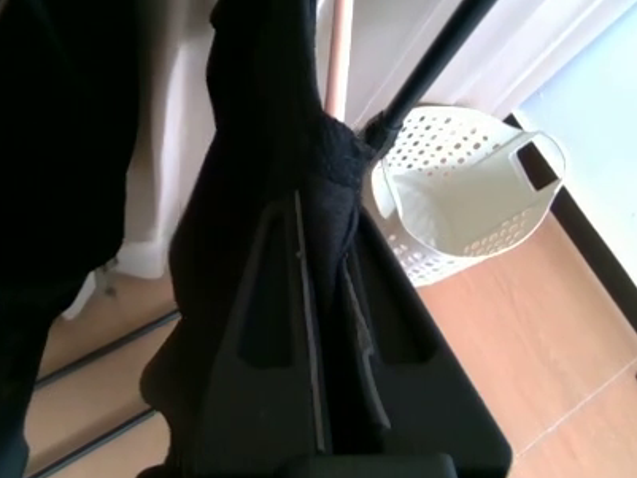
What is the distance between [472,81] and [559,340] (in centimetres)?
76.3

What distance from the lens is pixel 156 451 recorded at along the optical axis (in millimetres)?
1045

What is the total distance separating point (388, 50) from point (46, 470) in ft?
3.252

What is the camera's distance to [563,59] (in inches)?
51.27

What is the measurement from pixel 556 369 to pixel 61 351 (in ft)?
4.047

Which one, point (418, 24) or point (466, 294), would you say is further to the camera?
point (466, 294)

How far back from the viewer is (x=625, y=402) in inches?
56.45

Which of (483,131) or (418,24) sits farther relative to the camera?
(483,131)

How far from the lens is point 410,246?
1.096m

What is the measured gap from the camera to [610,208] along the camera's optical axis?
4.827 ft

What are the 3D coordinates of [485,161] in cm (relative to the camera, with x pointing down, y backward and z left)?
(-19.1, -129.2, -40.2)

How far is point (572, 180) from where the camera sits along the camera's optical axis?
60.35 inches

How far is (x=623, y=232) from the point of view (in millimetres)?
1467

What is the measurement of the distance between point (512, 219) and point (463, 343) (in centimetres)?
34.1

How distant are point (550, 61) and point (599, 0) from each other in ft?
0.838

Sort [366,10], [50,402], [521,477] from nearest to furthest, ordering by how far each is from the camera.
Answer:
[366,10]
[50,402]
[521,477]

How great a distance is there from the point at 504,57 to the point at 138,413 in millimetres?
1062

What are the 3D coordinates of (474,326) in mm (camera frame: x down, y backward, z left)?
(231, -1408, -408)

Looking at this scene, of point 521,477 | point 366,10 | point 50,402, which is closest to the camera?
point 366,10

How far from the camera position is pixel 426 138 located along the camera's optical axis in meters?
1.271

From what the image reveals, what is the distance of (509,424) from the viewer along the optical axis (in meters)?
1.319

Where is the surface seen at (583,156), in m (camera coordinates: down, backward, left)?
(-0.229, -1.478, -0.726)

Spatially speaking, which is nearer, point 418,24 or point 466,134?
point 418,24
